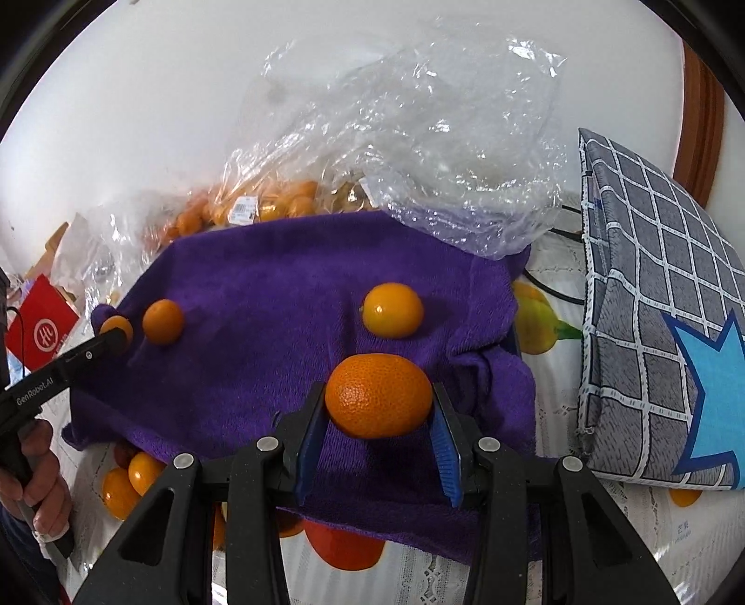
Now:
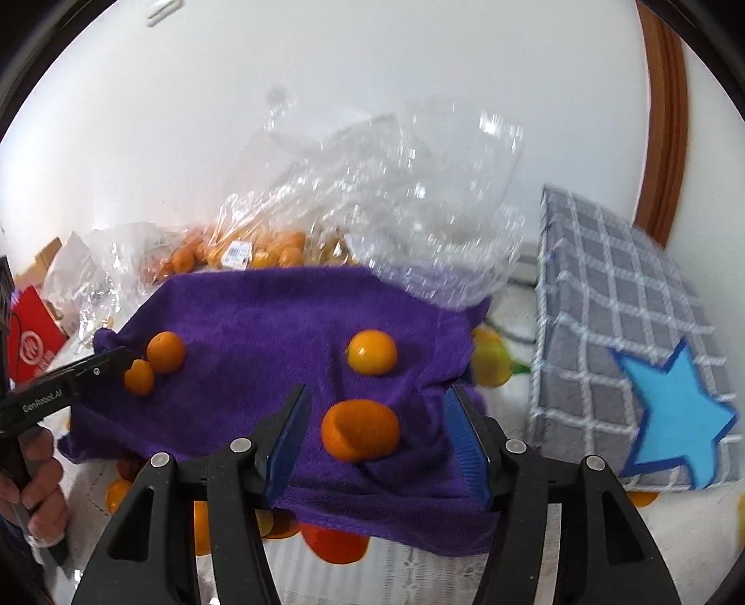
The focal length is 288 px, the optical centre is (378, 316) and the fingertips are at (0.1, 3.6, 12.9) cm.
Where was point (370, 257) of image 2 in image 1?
[389, 199]
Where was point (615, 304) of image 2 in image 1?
[665, 265]
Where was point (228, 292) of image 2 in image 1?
[233, 250]
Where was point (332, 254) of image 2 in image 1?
[346, 201]
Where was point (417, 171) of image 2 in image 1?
[439, 104]
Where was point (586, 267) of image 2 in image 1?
[633, 220]
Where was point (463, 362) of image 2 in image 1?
[504, 324]
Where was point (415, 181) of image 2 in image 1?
[437, 117]
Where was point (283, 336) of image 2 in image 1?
[291, 296]
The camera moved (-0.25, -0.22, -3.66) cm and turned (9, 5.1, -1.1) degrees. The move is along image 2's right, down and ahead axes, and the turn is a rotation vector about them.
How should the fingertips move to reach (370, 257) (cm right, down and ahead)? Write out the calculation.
Match in image 1: (389, 199)
Lens distortion: small
Corrected for the turn = (389, 199) rotated by (-9, -5.1, 1.1) degrees = (365, 249)
Disparity in y = 249 − 257 = -8 px, too small to triangulate
Estimated depth ≈ 26.8 cm
Right of the camera = (x − centre x) × depth / focal length = (370 − 378) × 26.8 / 288 = -0.7 cm
Down from the camera = (y − centre y) × depth / focal length = (257 − 316) × 26.8 / 288 = -5.5 cm
From the fingertips = (right, down, depth) − fingertips = (-0.7, -5.5, 26.8) − (0.1, 3.6, 12.9) = (-0.8, -9.1, 13.9) cm
Would the fingertips close on that exact spot? no
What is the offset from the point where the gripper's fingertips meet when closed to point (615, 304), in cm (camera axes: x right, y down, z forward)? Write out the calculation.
Match in image 1: (665, 265)
Lens distortion: too large to triangulate
Estimated depth ≈ 19.9 cm
Right of the camera ≈ 22.0 cm
Down from the camera ≈ -1.1 cm
From the fingertips = (right, down, depth) − fingertips = (22.0, -1.1, 19.9) − (0.1, 3.6, 12.9) = (21.9, -4.7, 7.0) cm
Would the fingertips close on that exact spot? no
